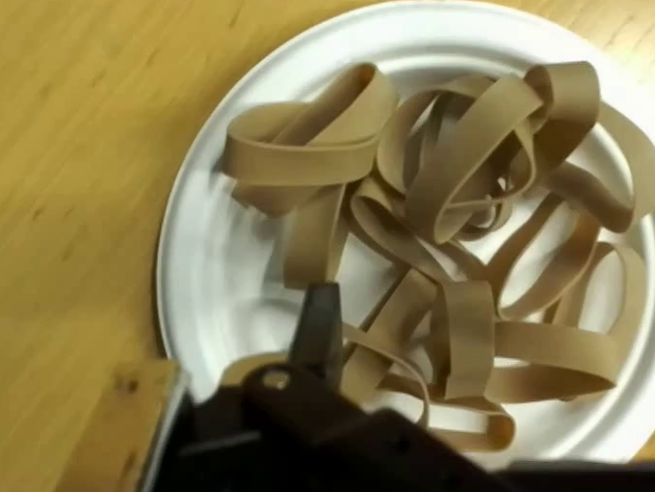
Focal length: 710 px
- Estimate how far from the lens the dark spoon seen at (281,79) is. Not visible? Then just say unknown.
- unknown
- Does this frame include the white plate? (Y/N)
- Y
